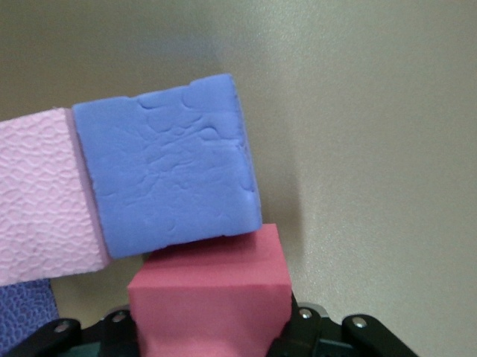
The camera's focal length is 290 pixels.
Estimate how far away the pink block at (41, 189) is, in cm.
10.7
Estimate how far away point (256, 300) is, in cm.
10.1
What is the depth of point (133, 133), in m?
0.106
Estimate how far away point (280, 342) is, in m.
0.090
